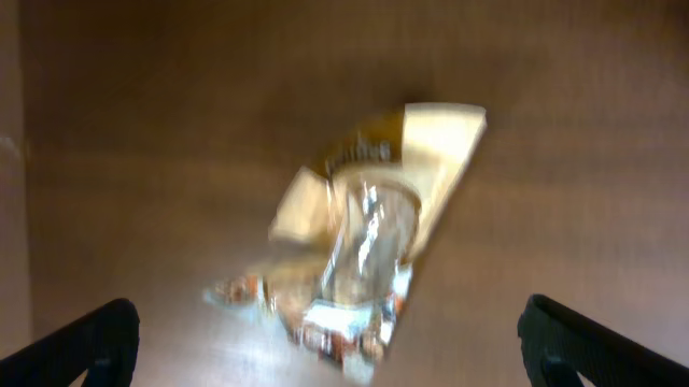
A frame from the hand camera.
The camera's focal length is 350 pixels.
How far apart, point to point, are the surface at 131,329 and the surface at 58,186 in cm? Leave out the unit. 43.2
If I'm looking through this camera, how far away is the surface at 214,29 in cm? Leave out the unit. 31.4
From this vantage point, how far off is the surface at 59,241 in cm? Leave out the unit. 40.5
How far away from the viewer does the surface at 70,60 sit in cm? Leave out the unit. 38.0
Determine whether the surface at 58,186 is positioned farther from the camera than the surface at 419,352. Yep.
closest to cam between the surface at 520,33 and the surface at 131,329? surface at 131,329
